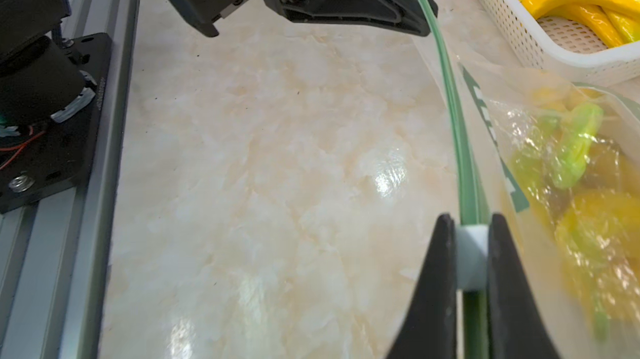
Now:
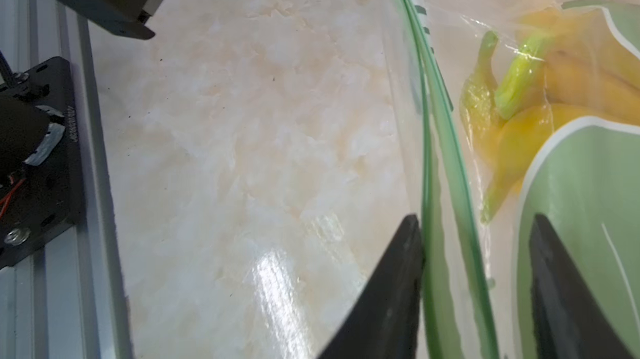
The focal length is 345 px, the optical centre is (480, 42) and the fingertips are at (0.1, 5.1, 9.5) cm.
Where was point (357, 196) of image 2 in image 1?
[356, 212]
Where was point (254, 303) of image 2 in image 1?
[236, 296]
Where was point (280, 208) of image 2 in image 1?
[281, 209]
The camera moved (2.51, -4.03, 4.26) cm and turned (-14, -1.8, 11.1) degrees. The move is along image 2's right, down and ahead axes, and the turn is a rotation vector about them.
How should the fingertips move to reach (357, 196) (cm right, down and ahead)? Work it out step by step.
In image 1: (356, 212)
Lens distortion: small
With the camera's turn undone = (356, 212) rotated by (14, 1.8, -11.1) degrees = (402, 133)
Shift in y = 133 - 196 = -63 px
Pixels from centre = 133 - 42 = 91 px
Depth = (focal length * move down - pixels from centre * move ahead) / shift = (345 * (-4.03) - 91 * 4.26) / (-63) = (-1390.35 - 387.66) / (-63) = -1778.01 / (-63) = 28.2 cm
Right of the camera: about -10.1 cm
Down from the camera: about 11.8 cm
Offset = (right, down, depth) - fingertips = (-10.1, 11.8, 28.2) - (0.1, 5.1, 9.5) = (-10.2, 6.7, 18.7) cm
Would the fingertips close on that exact spot? no
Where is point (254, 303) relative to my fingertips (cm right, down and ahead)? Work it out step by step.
In image 1: (236, 296)
Lens distortion: small
With the camera's turn undone = (236, 296) rotated by (14, 1.8, -11.1) degrees = (322, 214)
Shift in y = 214 - 303 = -89 px
Pixels from centre = 214 - 42 = 172 px
Depth = (focal length * move down - pixels from centre * move ahead) / shift = (345 * (-4.03) - 172 * 4.26) / (-89) = (-1390.35 - 732.72) / (-89) = -2123.07 / (-89) = 23.9 cm
Right of the camera: about -15.7 cm
Down from the camera: about 17.0 cm
Offset = (right, down, depth) - fingertips = (-15.7, 17.0, 23.9) - (0.1, 5.1, 9.5) = (-15.8, 11.9, 14.4) cm
Would the fingertips close on that exact spot? no
